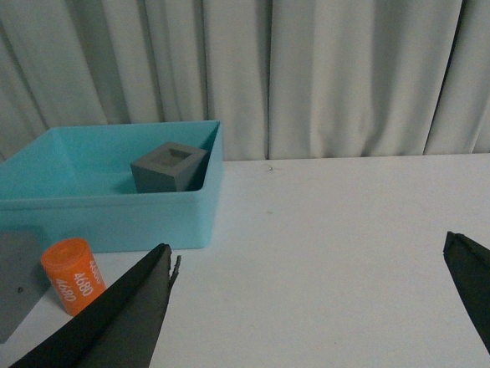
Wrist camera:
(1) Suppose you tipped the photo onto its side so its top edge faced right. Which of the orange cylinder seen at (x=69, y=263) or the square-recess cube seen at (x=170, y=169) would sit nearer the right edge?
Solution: the square-recess cube
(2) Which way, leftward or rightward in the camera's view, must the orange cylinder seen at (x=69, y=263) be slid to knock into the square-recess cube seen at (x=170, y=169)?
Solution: rightward
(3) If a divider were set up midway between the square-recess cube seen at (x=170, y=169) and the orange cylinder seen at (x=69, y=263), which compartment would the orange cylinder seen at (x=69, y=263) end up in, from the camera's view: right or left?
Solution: left
